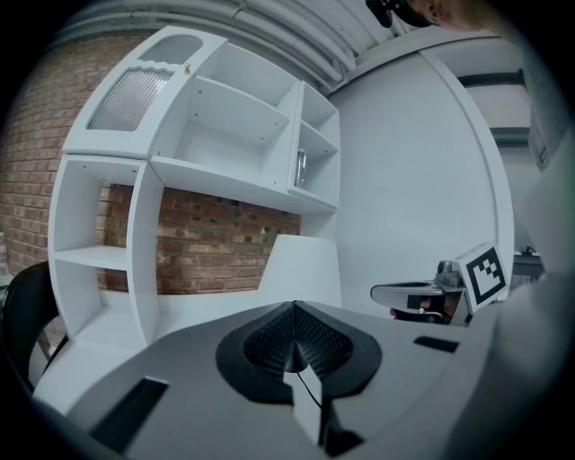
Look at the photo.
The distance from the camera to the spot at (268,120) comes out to 0.455 metres.
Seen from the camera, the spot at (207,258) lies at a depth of 0.553 metres.
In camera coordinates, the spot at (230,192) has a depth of 0.458 metres.
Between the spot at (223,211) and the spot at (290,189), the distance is 0.353 metres.
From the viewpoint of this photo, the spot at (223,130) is 0.503 metres away.
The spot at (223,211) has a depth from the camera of 0.592 metres.
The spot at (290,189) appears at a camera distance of 0.431 metres.
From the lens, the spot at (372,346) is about 0.044 metres away.
